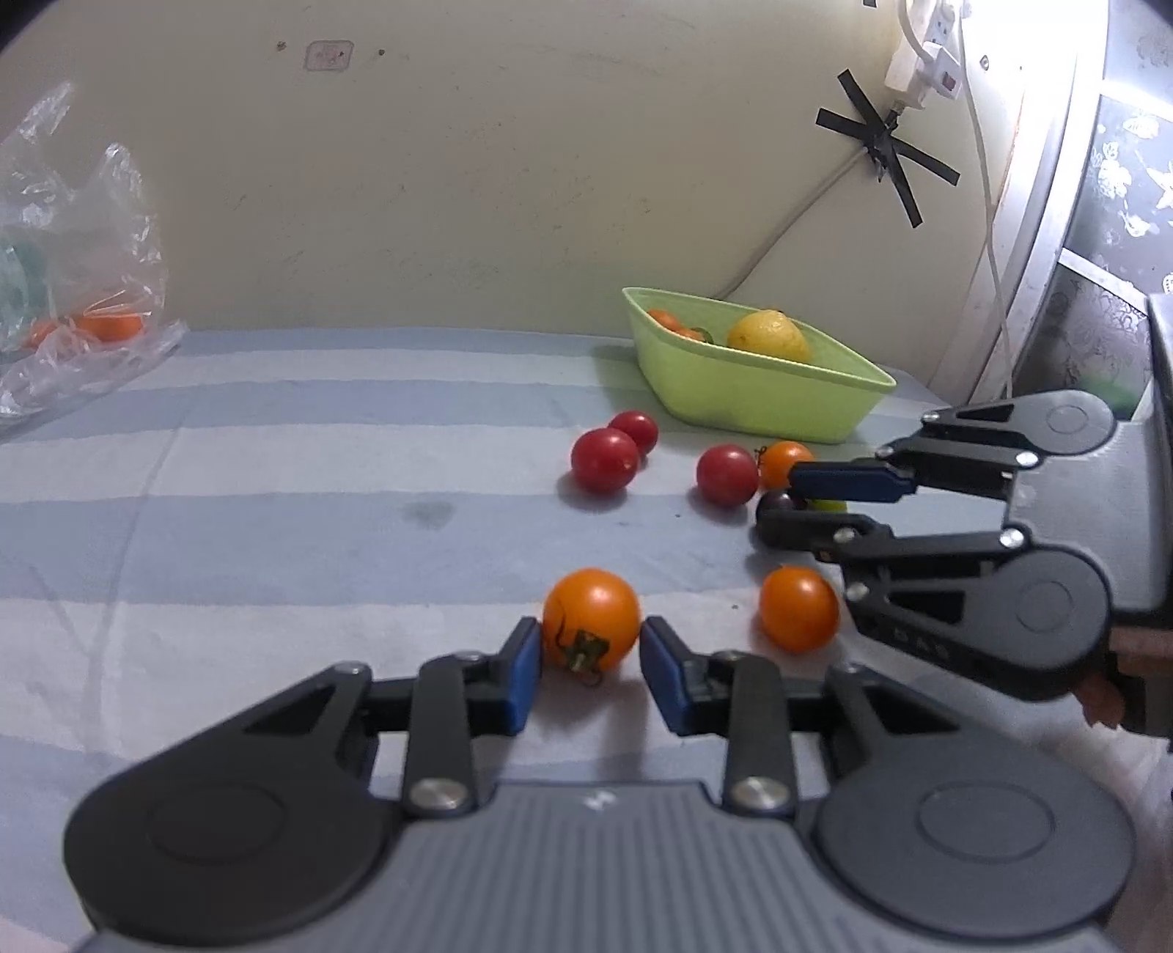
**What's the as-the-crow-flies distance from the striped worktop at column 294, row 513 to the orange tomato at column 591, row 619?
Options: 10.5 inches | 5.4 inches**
5.4 inches

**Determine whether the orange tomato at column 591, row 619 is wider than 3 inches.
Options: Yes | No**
No

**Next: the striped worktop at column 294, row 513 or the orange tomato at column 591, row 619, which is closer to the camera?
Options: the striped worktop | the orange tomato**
the orange tomato

